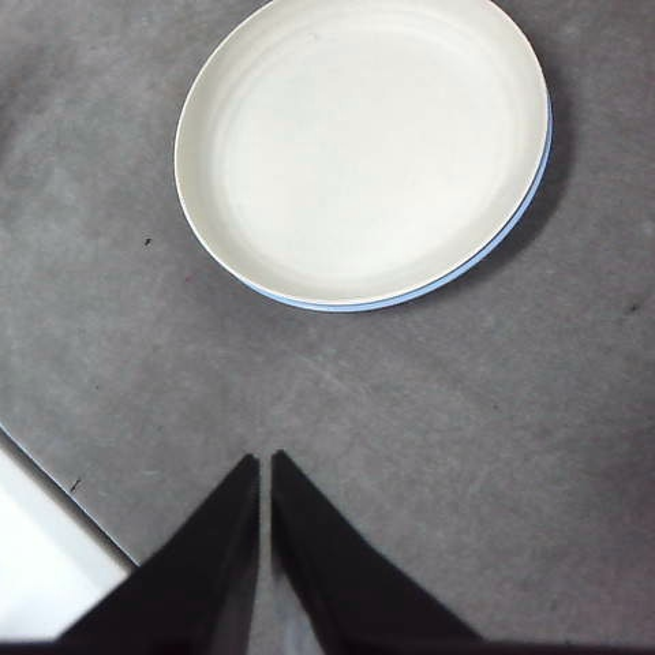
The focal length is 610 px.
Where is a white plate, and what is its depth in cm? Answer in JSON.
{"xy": [362, 139], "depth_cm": 36.3}
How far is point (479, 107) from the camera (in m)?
0.340
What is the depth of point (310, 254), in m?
0.350
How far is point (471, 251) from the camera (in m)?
0.299
